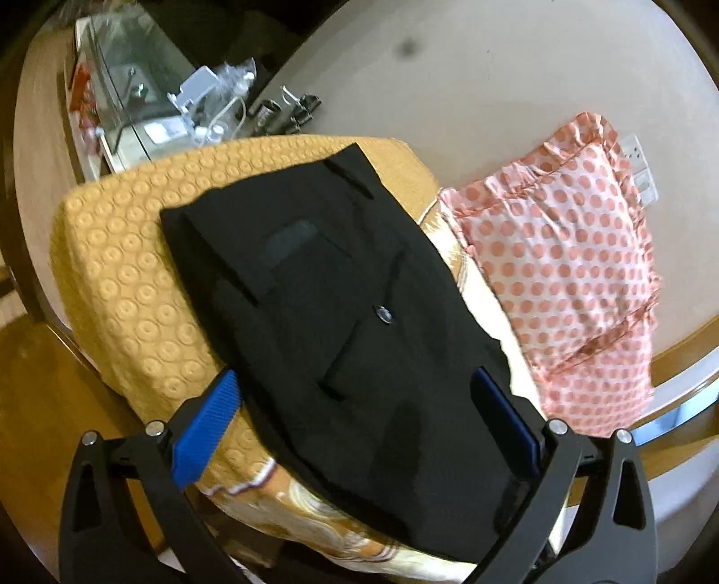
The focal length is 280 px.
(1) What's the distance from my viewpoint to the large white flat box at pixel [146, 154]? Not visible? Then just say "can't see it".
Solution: can't see it
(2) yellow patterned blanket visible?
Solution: yes
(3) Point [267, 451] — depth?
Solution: Point [267, 451] sits about 10.1 centimetres away.
